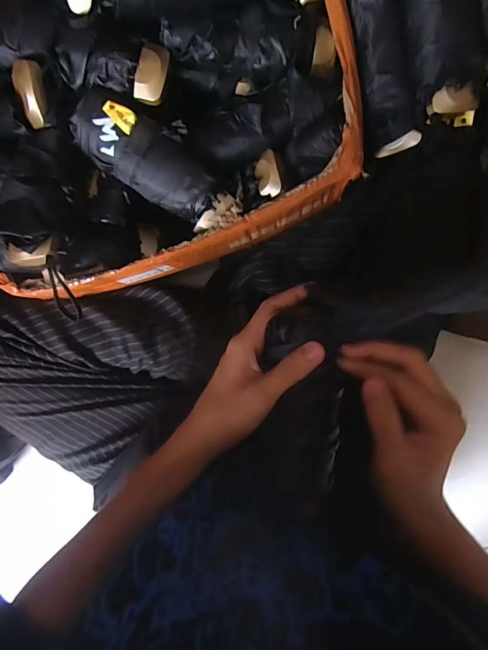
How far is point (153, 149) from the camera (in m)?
0.35
